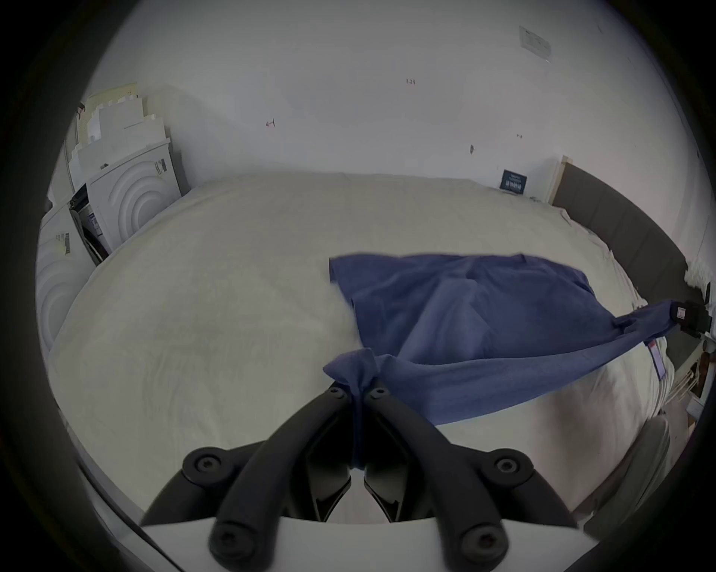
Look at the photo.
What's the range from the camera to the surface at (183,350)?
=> 9.1 inches
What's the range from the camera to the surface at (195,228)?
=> 18.7 inches
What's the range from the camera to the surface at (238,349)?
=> 9.7 inches
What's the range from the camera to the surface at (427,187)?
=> 29.3 inches
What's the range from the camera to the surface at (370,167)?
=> 36.4 inches
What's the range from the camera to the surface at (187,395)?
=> 7.4 inches
